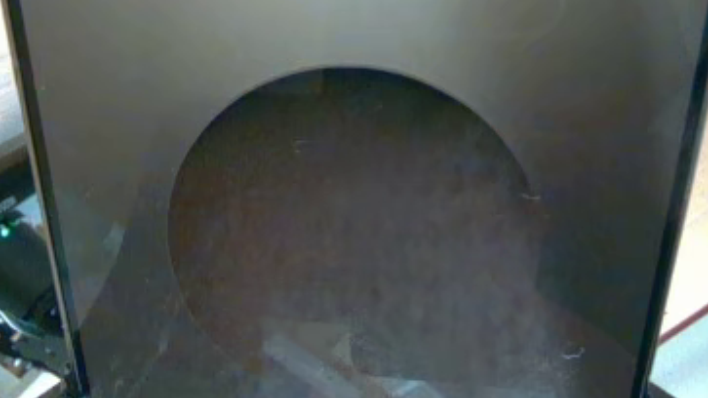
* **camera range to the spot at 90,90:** 8 centimetres
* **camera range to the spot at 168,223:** 8 centimetres
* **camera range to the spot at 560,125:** 8 centimetres
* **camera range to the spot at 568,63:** 7 centimetres
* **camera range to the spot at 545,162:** 8 centimetres
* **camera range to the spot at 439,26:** 7 centimetres
